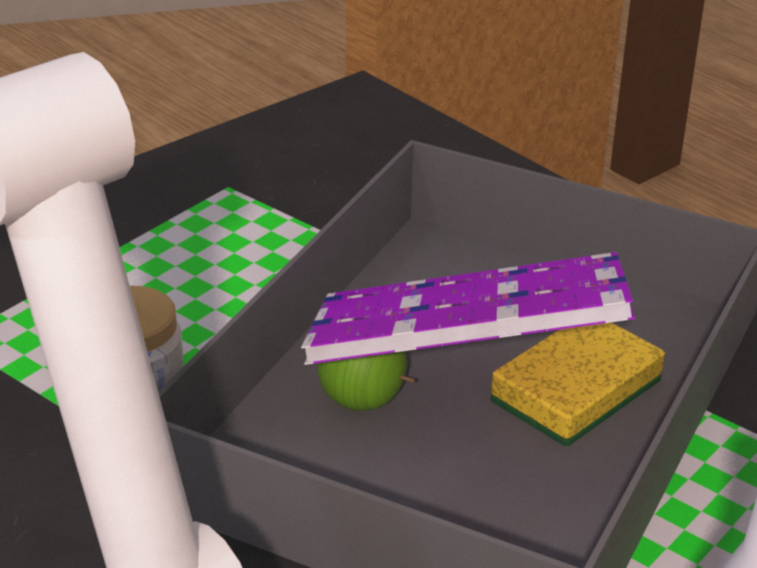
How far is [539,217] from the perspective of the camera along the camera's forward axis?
120.9cm

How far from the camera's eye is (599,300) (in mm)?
933

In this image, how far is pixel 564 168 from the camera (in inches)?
98.23

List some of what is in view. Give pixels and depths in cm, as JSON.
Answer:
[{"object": "sponge", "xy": [576, 379], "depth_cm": 104.6}]

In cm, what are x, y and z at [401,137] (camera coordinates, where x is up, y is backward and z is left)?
(13.6, -139.1, -2.2)

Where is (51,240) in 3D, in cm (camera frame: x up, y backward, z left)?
(2.0, -68.0, 14.9)

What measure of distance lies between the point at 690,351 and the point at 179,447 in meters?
0.406

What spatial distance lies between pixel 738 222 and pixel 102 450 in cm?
206.9

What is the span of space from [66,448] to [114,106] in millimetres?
407

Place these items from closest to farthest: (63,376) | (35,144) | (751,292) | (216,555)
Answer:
(35,144) → (63,376) → (216,555) → (751,292)

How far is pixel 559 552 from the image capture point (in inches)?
37.17

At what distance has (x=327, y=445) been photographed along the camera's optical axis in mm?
1025

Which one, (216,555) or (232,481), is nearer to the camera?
(216,555)

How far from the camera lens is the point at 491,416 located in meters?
1.054

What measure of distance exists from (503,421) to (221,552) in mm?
329

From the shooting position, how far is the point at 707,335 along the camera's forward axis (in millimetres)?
1137

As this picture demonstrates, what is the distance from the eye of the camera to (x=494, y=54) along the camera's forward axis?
88.29 inches

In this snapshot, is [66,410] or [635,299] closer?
[66,410]
